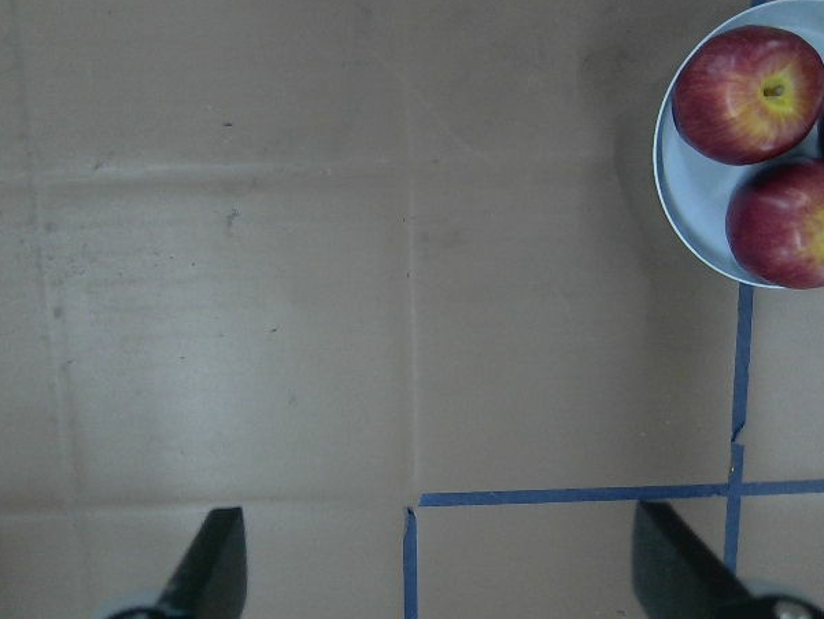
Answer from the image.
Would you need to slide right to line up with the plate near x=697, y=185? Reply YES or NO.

YES

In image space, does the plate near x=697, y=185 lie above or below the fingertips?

The plate near x=697, y=185 appears above the fingertips in the shot.

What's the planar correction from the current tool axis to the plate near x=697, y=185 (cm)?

The sideways and vertical offset from the gripper's axis to the plate near x=697, y=185 is 18.9 centimeters to the right and 10.0 centimeters up.

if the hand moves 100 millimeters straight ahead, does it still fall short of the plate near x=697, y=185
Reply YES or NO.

YES

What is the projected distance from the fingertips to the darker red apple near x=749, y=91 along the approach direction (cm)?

20.7 centimeters or so.

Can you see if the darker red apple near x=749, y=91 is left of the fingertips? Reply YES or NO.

NO

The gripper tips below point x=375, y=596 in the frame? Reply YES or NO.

NO.

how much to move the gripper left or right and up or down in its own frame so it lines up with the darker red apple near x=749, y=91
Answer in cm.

Move the gripper 18.5 centimeters to the right and 14.8 centimeters up.

